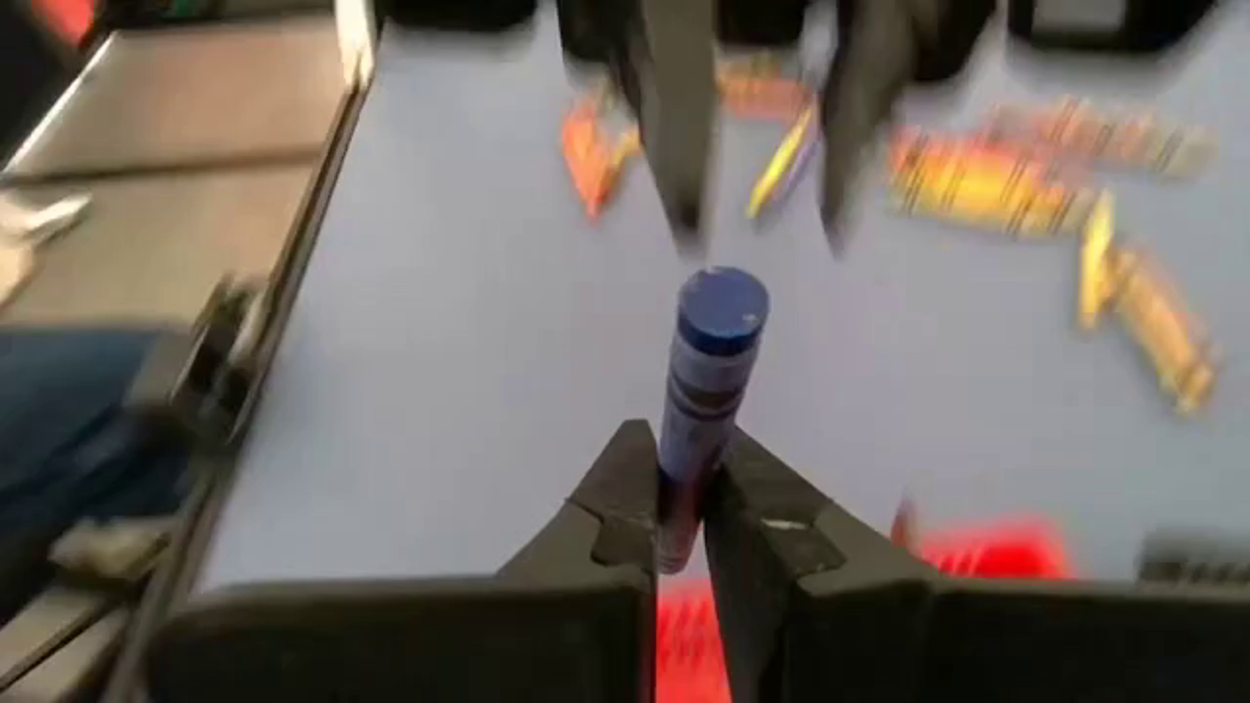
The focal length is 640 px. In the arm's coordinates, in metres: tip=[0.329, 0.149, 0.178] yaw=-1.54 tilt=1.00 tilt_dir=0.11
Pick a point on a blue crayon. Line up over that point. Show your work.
Blue crayon: pixel (698, 399)
Where the gripper would land: (701, 656)
Gap right in the image ≈ 0.004 m
Gap up in the image ≈ -0.012 m (measured parallel to the ground, though from here the point appears above the landing spot)
Image right, in the arm's axes = (cos(yaw), sin(yaw)) = (cos(-1.54), sin(-1.54)) = (0.031, -1.000)
Image up, in the arm's axes = (-sin(yaw), cos(yaw)) = (1.000, 0.031)
Move = gap right × image right + gap up × image up = 0.004 × (0.031, -1.000) + (-0.012) × (1.000, 0.031) = (-0.012, -0.004) m
New position = tip + move = (0.329, 0.149) + (-0.012, -0.004) = (0.317, 0.145) m
Distance to move = √((-0.012)² + (-0.004)²) = 0.013 m
Lined up before the move (within 0.02 m)? 0.013 < 0.02, so yes
